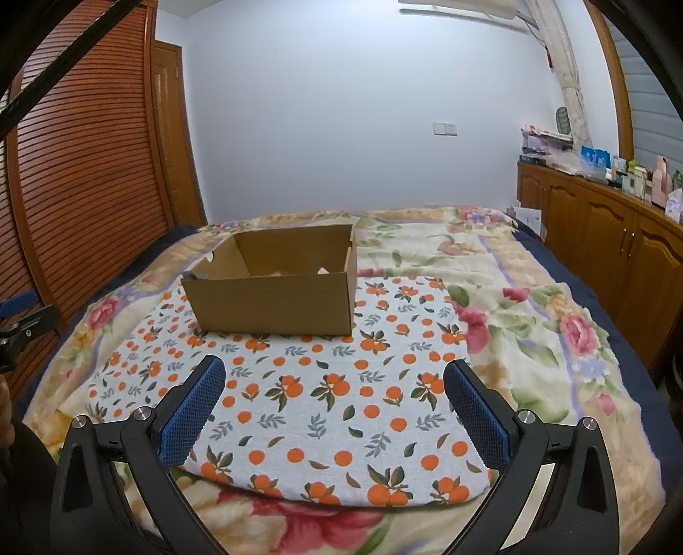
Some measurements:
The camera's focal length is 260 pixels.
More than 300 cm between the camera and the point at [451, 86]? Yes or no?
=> no
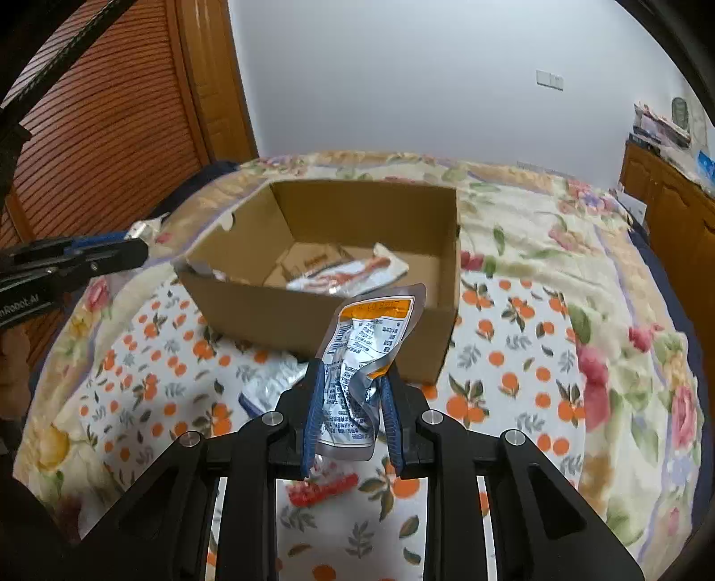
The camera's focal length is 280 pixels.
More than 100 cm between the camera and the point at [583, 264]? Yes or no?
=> no
